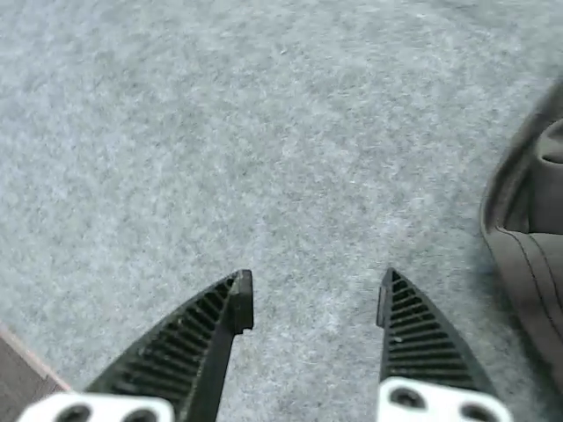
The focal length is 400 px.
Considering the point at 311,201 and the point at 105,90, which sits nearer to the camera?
the point at 311,201

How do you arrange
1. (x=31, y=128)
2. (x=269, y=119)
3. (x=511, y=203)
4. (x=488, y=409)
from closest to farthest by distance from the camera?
(x=488, y=409) → (x=511, y=203) → (x=269, y=119) → (x=31, y=128)

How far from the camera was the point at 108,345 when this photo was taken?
0.244 metres

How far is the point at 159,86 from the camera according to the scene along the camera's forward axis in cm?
25.2

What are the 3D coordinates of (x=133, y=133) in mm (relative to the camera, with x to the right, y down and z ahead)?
(-88, -47, 253)

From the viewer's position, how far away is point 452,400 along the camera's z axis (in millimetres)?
72

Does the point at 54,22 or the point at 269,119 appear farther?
the point at 54,22

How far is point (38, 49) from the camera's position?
10.72 inches

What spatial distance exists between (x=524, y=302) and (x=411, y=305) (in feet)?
0.408

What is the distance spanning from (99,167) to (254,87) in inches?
4.35

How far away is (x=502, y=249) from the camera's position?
0.197m

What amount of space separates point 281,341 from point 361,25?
0.185m

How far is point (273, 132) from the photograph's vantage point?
0.236 m

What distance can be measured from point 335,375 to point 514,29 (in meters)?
0.209

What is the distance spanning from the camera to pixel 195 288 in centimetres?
23.7

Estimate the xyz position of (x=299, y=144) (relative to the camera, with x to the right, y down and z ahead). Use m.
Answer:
(0.016, -0.036, 0.232)

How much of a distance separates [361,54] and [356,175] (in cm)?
6.9

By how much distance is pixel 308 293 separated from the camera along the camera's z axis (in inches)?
8.84

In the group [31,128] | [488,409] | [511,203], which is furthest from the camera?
[31,128]

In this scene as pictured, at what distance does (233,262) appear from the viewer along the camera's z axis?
234mm

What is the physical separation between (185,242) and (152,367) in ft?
0.517

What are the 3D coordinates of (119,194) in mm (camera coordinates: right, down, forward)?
(-96, -8, 251)

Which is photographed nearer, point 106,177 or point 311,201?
point 311,201
